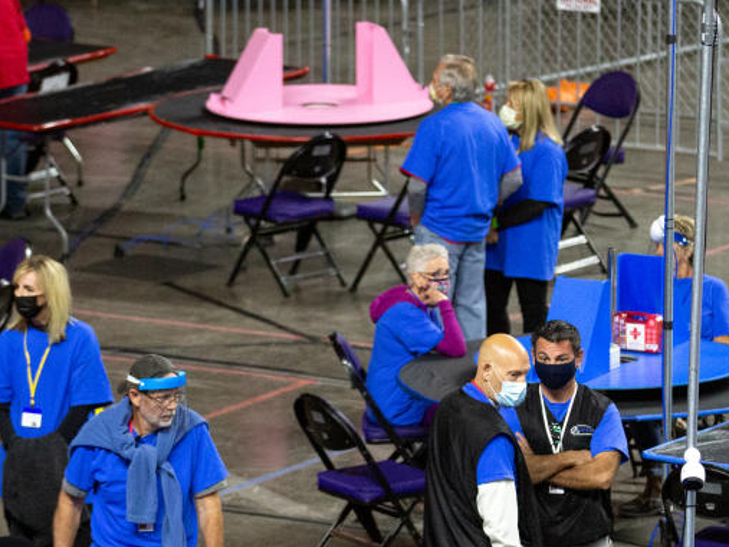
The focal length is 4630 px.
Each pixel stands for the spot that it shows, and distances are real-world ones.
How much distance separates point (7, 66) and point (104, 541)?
15225 millimetres

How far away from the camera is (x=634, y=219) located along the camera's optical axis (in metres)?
30.2

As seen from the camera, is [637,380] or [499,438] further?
[637,380]

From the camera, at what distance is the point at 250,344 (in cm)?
2553

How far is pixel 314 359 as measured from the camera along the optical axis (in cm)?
2497

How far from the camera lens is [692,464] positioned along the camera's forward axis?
1325cm

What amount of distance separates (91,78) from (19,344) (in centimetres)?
2143

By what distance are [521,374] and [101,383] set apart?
2731 millimetres

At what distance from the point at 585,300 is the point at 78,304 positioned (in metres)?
8.09

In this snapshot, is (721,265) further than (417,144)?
Yes

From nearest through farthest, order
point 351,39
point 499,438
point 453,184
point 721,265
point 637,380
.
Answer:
point 499,438 < point 637,380 < point 453,184 < point 721,265 < point 351,39

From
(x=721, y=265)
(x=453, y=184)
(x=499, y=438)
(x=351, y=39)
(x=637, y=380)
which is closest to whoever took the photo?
(x=499, y=438)

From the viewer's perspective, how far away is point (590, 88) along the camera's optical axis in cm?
3048

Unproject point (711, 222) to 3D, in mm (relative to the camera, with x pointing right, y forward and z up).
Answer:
(2263, 30256, 333)

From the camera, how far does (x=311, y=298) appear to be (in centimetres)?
2733

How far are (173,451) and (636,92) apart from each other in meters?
15.0

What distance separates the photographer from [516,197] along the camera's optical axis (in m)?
23.2

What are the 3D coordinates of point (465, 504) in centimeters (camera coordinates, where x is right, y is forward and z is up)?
(32, 1492, -74)

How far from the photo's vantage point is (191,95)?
98.6ft

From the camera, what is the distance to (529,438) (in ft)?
51.7

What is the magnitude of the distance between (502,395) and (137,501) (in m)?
1.26

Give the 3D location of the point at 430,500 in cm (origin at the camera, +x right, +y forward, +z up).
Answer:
(22, 1521, -74)

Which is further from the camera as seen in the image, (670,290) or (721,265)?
(721,265)
